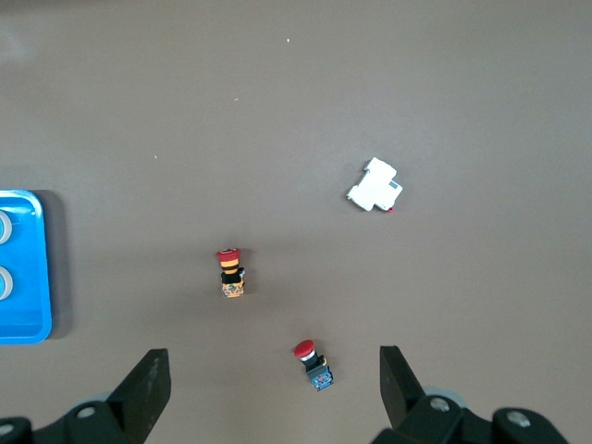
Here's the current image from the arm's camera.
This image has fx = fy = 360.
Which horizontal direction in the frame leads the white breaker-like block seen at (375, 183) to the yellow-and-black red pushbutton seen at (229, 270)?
left
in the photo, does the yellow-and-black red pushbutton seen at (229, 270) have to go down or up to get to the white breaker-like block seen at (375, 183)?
up
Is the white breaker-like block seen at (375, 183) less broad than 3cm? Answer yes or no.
no
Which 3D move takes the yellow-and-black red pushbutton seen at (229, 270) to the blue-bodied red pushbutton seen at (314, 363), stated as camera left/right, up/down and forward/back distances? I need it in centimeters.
14.0cm right, 16.0cm down, 1.5cm forward
